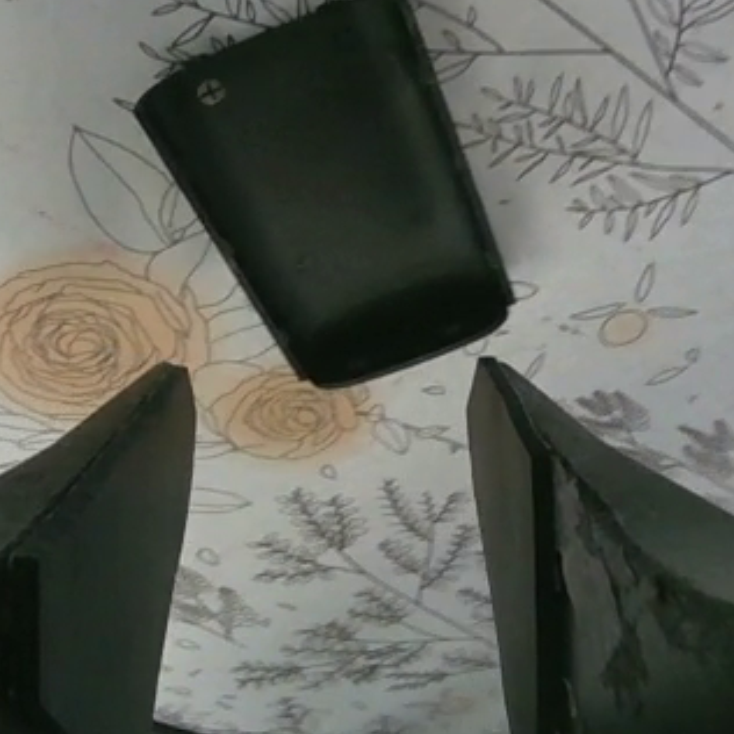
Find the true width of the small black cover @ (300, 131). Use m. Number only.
0.040

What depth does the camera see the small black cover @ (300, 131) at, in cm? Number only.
14.5

